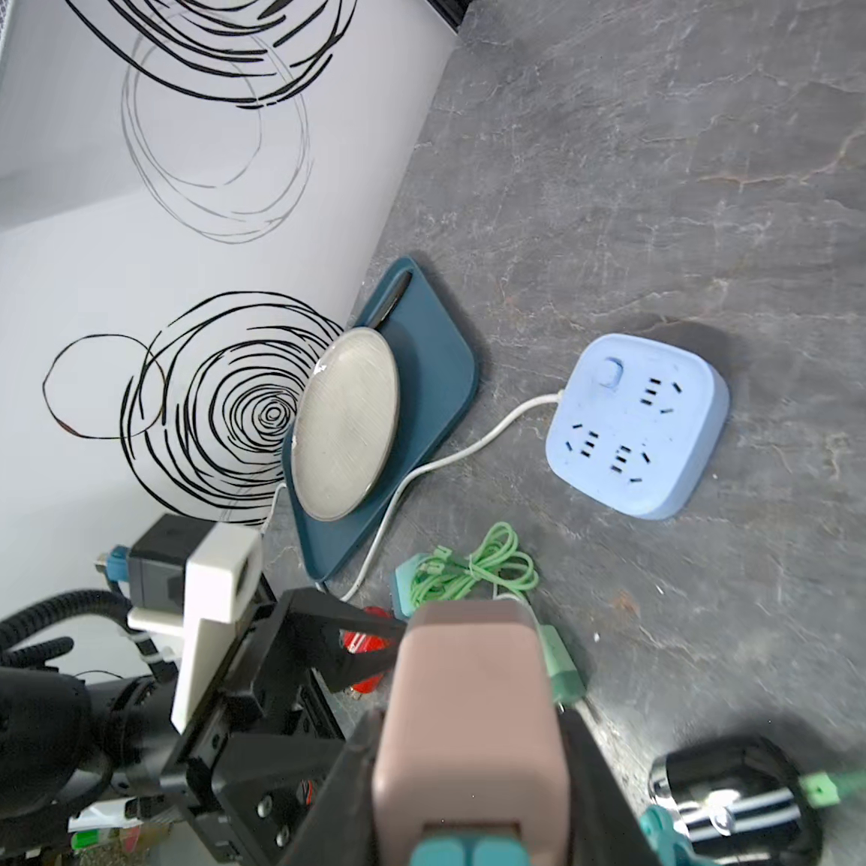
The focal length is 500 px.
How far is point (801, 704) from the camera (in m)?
0.250
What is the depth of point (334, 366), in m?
0.587
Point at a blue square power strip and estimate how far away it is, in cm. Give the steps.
Position in the image: (644, 407)
Endpoints: (563, 390), (709, 456)
Size in the image = √((709 - 563)² + (456 - 390)²) = 160 px
Physical size ≈ 10.0 cm
Depth = focal length · physical size / size in the image = 500 · 10.0 / 160 = 31.2 cm
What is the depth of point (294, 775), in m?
0.213
